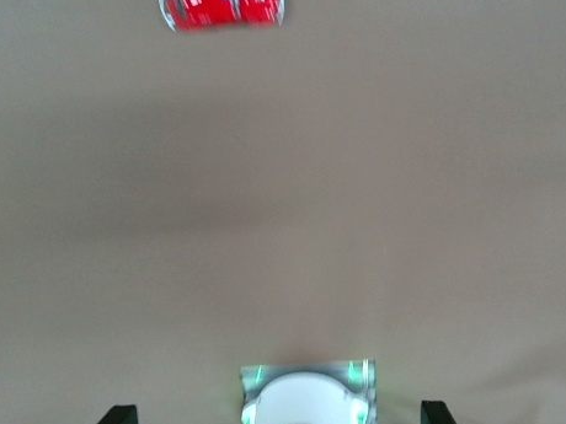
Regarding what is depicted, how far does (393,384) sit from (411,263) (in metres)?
0.207

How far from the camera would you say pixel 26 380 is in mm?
710

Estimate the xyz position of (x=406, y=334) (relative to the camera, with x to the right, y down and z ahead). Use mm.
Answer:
(169, 168, 635)

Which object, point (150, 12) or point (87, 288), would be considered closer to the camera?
point (150, 12)

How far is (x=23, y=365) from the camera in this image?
696 mm

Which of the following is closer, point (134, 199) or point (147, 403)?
point (134, 199)

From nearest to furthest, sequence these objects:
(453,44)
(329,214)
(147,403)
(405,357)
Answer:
(453,44) → (329,214) → (405,357) → (147,403)

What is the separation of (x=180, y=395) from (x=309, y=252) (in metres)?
0.312

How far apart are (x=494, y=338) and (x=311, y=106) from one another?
404mm

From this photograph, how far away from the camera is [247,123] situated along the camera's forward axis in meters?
0.523

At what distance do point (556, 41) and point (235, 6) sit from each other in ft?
1.052

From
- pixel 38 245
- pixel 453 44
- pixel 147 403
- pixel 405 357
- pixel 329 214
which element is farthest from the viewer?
pixel 147 403

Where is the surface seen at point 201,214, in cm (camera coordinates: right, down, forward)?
(-9.6, 0.3, 57.4)

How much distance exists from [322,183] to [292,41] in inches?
6.18

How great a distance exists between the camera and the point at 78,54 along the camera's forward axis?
0.503 metres

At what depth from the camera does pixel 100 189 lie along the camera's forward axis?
567 mm

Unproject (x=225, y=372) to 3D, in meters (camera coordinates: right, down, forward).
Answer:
(-0.082, 0.232, 0.682)

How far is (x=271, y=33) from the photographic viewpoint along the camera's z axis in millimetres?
482

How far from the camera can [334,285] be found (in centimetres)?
60.6

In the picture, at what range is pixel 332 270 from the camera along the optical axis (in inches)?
23.51

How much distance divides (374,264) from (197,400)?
1.132ft

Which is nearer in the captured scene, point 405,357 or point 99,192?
point 99,192

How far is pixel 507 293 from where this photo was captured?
597 millimetres
